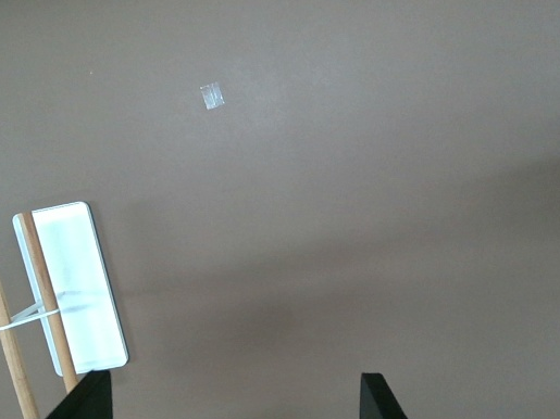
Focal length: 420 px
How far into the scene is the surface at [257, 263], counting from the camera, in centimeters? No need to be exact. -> 57 cm from the camera.
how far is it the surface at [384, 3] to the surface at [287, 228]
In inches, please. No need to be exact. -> Roughly 12 in in a straight line.
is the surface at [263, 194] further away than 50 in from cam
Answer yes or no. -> no
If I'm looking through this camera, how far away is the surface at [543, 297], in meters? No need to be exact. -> Close to 0.58 m.
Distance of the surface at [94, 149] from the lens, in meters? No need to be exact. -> Estimated at 0.55 m.
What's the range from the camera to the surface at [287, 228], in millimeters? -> It's 568 mm away.
